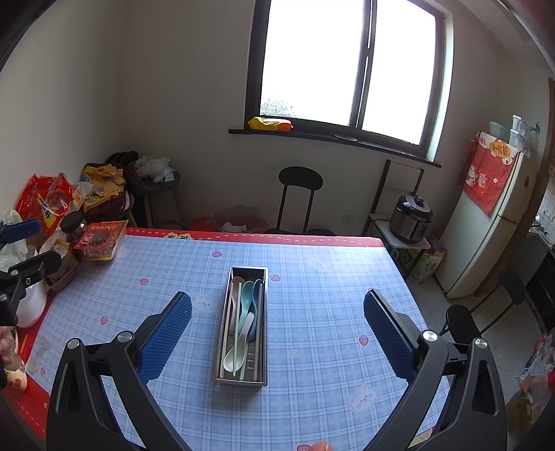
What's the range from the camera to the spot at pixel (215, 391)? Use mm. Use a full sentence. The spot at pixel (215, 391) is at a depth of 298 mm.
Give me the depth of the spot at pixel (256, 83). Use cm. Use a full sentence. Along the camera's viewing axis, the spot at pixel (256, 83) is 106.1 cm out.
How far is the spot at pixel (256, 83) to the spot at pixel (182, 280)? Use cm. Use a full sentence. The estimated distance from the spot at pixel (182, 280) to the spot at pixel (256, 83) is 116.2 cm.
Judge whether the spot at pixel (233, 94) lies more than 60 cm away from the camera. Yep.
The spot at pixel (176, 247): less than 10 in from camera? Nope.
